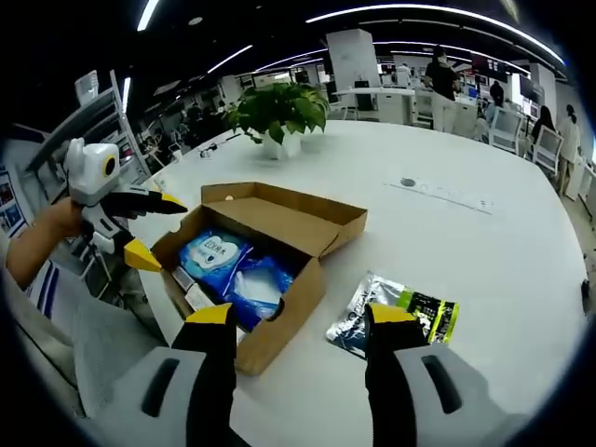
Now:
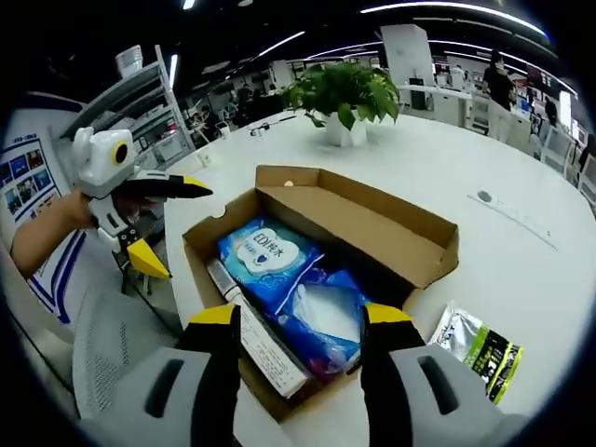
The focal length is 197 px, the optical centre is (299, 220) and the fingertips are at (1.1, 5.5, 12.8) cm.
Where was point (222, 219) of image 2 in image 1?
[178, 233]
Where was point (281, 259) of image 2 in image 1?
[224, 256]
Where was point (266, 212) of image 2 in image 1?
[213, 223]
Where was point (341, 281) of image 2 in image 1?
[265, 263]
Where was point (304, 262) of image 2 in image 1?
[240, 255]
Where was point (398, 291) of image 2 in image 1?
[303, 262]
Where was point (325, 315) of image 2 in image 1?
[256, 288]
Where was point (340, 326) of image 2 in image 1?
[266, 294]
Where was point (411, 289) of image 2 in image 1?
[309, 259]
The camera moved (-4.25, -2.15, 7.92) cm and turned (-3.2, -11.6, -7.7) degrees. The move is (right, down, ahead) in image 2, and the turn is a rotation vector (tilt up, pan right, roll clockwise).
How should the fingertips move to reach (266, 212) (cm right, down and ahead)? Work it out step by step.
In image 1: (213, 223)
Lens distortion: small
With the camera's turn undone = (213, 223) rotated by (3.2, 11.6, 7.7) degrees = (258, 204)
Parallax in x = 258 − 266 = -8 px, too small to triangulate
Depth by eye ≈ 34.1 cm
Right of the camera = (x − centre x) × depth ÷ focal length = (266 − 299) × 34.1 ÷ 197 = -5.7 cm
Down from the camera = (y − centre y) × depth ÷ focal length = (212 − 220) × 34.1 ÷ 197 = -1.4 cm
From the fingertips = (right, down, depth) − fingertips = (-5.7, -1.4, 34.1) − (1.1, 5.5, 12.8) = (-6.8, -6.9, 21.3) cm
Is that point where the fingertips would close? no
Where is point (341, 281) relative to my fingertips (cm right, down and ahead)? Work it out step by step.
In image 1: (265, 263)
Lens distortion: too large to triangulate
Depth by eye ≈ 19.3 cm
Right of the camera ≈ 4.4 cm
Down from the camera ≈ 6.4 cm
From the fingertips = (right, down, depth) − fingertips = (4.4, 6.4, 19.3) − (1.1, 5.5, 12.8) = (3.3, 0.9, 6.5) cm
Is that point where the fingertips would close? no
